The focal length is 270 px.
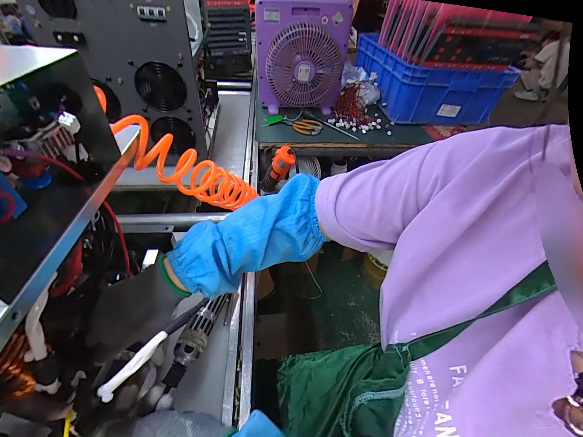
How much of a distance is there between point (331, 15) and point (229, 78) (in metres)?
0.63

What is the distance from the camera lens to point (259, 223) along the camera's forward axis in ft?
1.07

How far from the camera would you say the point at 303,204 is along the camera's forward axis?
0.32m

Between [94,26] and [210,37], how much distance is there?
644 millimetres

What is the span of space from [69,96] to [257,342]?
0.97 m

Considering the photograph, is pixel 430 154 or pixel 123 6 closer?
pixel 430 154

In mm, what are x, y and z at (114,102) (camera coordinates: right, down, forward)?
(-421, -274, 635)

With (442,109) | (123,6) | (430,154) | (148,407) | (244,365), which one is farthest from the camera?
(442,109)

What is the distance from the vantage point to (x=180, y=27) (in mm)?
546

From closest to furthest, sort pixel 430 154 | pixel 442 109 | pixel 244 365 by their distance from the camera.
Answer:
pixel 430 154
pixel 244 365
pixel 442 109

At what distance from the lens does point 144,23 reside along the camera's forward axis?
532 mm

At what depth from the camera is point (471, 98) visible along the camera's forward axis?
96.0 cm

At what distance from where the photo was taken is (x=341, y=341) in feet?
3.75

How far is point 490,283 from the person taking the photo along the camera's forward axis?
195 millimetres

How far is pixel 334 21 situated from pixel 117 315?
1.03 metres

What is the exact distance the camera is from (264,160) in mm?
888

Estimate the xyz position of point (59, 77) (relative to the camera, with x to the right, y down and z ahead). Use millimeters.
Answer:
(-216, -131, 249)

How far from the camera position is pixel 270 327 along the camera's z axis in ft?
3.53

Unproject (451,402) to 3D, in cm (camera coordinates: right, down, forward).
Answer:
(11.2, 12.9, 18.7)

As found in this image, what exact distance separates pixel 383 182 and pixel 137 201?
0.71 metres

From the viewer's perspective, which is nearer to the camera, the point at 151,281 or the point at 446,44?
the point at 151,281

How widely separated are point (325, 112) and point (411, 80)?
0.30 meters

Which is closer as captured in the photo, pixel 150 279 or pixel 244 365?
pixel 150 279
